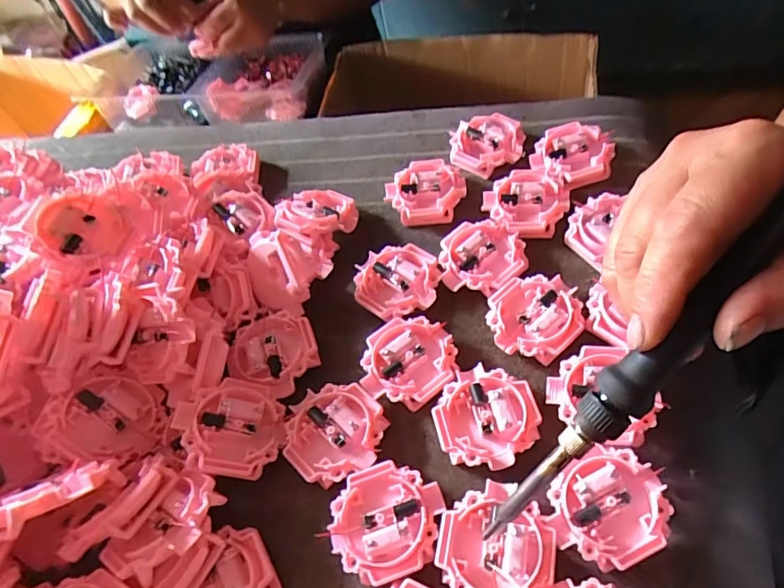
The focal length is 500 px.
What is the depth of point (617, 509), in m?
0.224
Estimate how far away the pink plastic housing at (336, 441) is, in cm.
26.6
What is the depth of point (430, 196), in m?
0.343
